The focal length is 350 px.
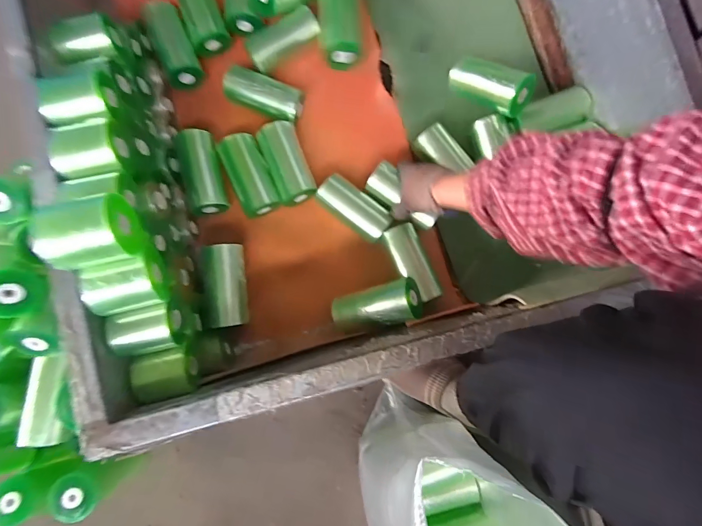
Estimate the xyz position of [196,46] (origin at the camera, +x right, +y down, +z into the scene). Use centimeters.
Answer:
(-26.2, -36.6, 59.8)

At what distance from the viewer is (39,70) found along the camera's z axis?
0.422 meters

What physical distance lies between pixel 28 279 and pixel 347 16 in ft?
1.982

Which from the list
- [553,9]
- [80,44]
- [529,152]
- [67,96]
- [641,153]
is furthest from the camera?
[553,9]

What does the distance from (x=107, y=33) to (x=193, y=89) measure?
144 millimetres

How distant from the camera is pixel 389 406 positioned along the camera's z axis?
0.554 meters

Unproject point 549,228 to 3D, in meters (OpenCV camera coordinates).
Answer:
(0.169, -0.029, 0.303)

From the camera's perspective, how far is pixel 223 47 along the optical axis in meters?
0.610

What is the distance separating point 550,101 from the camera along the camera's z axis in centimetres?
57.8

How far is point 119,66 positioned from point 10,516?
0.577 meters

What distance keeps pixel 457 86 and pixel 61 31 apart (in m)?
0.564

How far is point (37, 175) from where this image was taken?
395 mm

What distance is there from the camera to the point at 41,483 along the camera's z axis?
463 mm

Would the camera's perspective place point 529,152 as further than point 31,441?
No

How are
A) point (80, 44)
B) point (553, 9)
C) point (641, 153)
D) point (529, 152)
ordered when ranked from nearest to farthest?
point (641, 153) < point (529, 152) < point (80, 44) < point (553, 9)

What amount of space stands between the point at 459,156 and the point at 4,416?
2.297 feet

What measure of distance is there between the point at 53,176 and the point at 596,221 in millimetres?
537

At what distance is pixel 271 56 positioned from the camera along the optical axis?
23.13 inches

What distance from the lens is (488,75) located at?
22.02 inches

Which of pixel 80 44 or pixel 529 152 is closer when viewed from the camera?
pixel 529 152

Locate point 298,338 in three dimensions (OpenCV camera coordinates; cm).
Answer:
(-8.6, 12.4, 57.8)

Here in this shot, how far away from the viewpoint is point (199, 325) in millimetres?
500

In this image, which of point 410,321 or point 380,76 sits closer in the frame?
point 410,321
